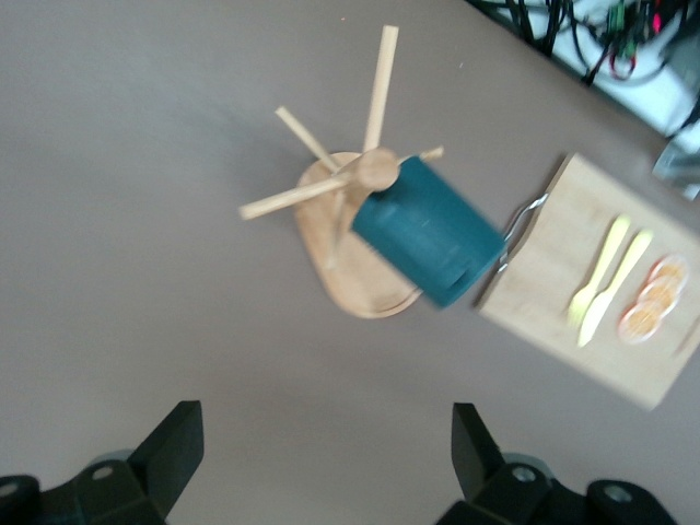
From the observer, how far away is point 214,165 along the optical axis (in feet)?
1.67

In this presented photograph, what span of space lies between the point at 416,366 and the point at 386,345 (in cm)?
5.4

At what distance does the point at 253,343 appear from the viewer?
1.798 ft

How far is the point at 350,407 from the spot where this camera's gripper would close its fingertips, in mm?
435

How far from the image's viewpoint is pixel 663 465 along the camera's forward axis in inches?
26.22

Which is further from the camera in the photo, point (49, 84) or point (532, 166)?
point (532, 166)

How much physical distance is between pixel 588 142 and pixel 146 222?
57.9 cm

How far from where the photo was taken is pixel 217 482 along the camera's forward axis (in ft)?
1.87

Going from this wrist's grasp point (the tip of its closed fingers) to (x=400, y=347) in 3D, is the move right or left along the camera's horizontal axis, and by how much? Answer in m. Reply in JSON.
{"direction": "right", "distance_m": 0.074}

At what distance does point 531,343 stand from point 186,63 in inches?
22.61

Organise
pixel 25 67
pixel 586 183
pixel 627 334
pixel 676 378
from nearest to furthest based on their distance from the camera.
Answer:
pixel 25 67 → pixel 586 183 → pixel 627 334 → pixel 676 378

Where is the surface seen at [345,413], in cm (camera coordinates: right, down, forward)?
(-1.2, 20.1, 58.0)

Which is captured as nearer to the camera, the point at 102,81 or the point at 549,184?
the point at 102,81

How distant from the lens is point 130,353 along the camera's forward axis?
20.81 inches

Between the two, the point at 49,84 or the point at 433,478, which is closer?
the point at 49,84

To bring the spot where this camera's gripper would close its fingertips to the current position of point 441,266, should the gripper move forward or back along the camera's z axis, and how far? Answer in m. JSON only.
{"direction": "forward", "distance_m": 0.127}

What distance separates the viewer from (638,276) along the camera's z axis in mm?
585

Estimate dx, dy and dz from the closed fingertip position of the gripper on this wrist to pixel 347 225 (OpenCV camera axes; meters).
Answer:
(0.003, -0.114, 0.367)

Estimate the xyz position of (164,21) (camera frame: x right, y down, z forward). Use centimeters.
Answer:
(-21.4, -27.9, 47.7)

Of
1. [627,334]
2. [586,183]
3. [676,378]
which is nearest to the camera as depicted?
[586,183]

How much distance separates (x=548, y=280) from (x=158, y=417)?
0.55 metres

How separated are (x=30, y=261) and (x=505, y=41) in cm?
63.9

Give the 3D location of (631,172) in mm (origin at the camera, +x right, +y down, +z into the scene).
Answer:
(382, -130, 577)

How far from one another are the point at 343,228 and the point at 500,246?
26.0 cm

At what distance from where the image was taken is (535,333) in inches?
22.95

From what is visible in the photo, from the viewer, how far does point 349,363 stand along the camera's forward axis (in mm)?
569

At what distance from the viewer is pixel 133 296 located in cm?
51.9
